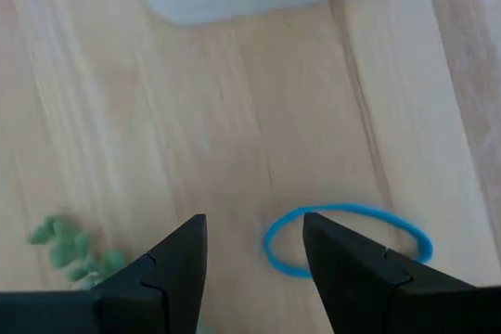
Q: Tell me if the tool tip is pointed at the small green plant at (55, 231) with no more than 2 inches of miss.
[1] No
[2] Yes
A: [1]
